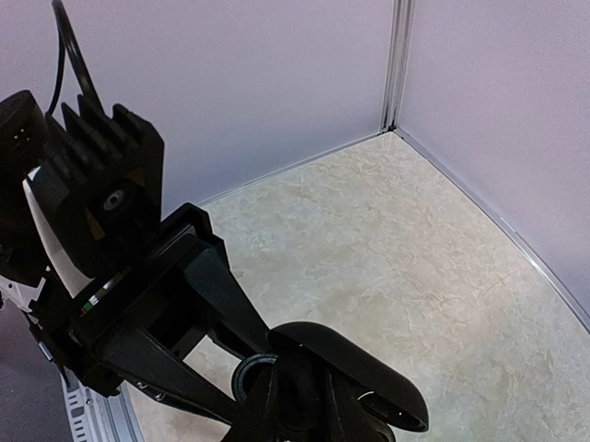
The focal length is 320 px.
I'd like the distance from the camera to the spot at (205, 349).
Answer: Maybe 16.6 in.
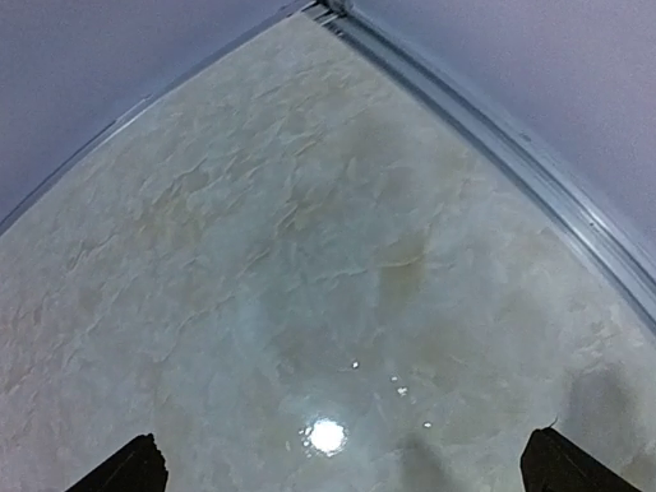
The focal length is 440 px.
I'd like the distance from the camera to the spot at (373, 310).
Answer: Maybe 10.8 in.
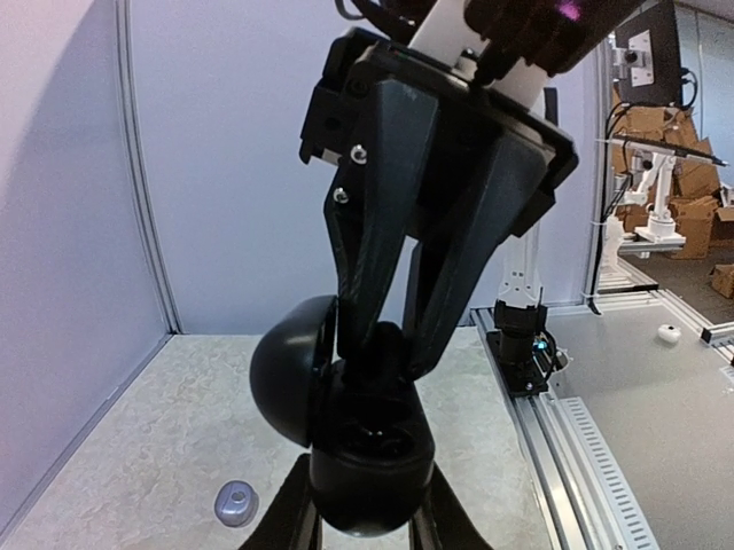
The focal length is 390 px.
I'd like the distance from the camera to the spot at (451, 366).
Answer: Maybe 26.8 in.
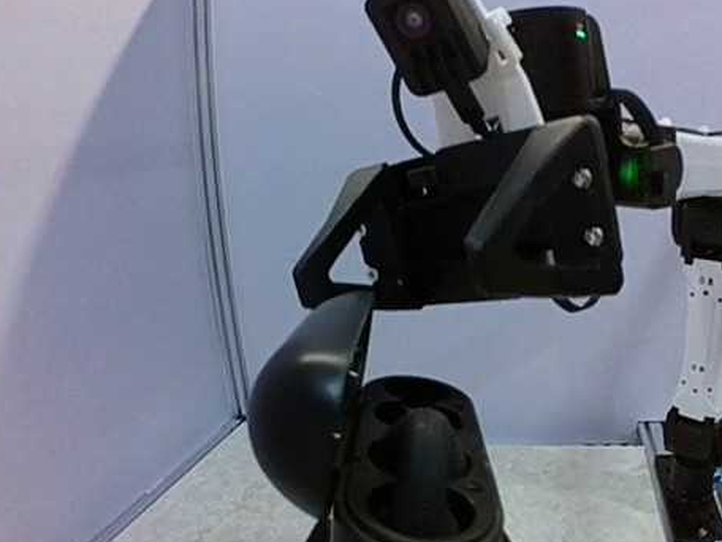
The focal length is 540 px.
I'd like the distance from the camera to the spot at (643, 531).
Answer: Maybe 21.5 in.
